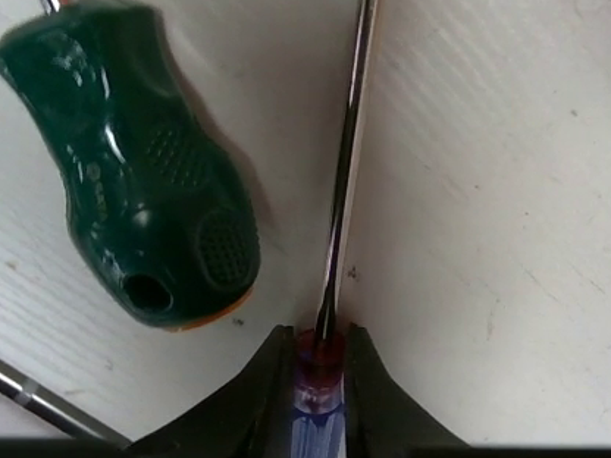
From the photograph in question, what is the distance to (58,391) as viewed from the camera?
17.6cm

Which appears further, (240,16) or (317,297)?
(317,297)

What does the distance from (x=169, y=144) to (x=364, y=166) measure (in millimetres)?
41

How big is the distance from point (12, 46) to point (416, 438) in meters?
0.089

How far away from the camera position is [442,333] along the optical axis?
142 mm

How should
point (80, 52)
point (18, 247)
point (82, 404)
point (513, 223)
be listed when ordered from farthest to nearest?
1. point (82, 404)
2. point (18, 247)
3. point (513, 223)
4. point (80, 52)

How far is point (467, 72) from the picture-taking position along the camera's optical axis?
0.109 m

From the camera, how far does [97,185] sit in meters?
0.103

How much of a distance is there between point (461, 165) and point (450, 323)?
0.042 m

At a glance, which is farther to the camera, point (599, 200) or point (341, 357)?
point (341, 357)

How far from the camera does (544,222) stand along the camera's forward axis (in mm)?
122

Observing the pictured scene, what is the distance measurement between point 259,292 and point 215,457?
78 mm

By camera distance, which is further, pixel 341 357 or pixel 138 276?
pixel 341 357

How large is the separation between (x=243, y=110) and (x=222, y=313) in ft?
0.136

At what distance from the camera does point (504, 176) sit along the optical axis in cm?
11.8

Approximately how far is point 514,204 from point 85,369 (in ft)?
0.417

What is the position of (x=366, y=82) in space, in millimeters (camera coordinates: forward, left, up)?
(113, -12, 28)

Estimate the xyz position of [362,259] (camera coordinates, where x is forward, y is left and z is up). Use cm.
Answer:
(13.4, -1.3, -0.7)

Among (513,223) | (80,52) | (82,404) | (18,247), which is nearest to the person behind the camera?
(80,52)

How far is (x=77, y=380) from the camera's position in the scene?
0.564 feet

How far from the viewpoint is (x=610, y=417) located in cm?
14.7

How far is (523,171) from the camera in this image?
11.7 centimetres

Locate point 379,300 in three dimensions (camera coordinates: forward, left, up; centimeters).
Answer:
(13.9, -1.8, -1.7)
